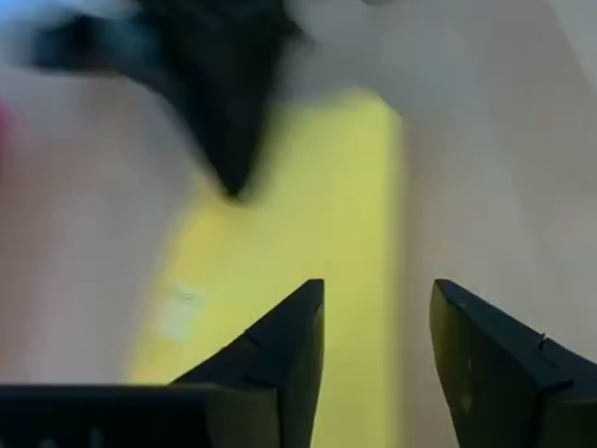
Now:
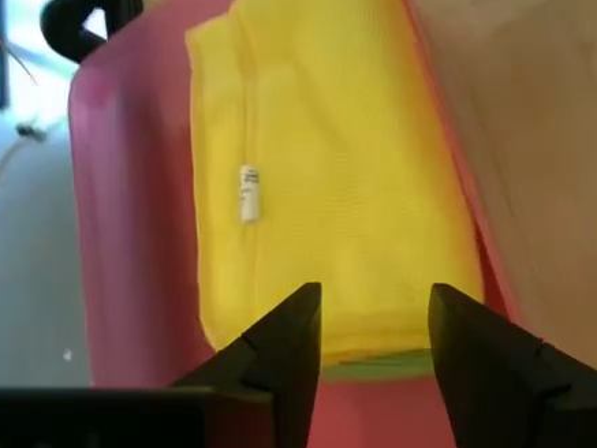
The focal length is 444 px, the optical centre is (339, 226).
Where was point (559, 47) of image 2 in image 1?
[61, 162]
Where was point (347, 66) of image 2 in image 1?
out of view
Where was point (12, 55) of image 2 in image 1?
out of view
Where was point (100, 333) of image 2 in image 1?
out of view
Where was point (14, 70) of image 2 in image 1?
out of view
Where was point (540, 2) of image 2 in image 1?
[67, 130]
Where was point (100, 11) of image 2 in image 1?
out of view
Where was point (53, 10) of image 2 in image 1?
out of view
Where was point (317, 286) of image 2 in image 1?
on the gripper
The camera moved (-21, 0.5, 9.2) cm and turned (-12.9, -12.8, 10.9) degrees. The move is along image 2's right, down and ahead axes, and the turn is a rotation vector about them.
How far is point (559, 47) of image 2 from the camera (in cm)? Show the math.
In image 1: (61, 162)
Lens distortion: small
Without the rotation = (61, 162) rotated by (12.9, 12.8, -10.9) degrees = (160, 111)
Shift in x = 160 - 559 = -399 px
Pixels from centre = 160 - 339 = -179 px
Depth = (focal length · move right - pixels from centre · move ahead) / shift = (444 · (-21) - (-179) · 9.2) / (-399) = (-9324 - (-1646.8)) / (-399) = -7677.2 / (-399) = 19.2 cm
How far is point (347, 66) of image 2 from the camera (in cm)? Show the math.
In image 1: out of view, so can't triangulate
Depth by eye ≈ 17.1 cm
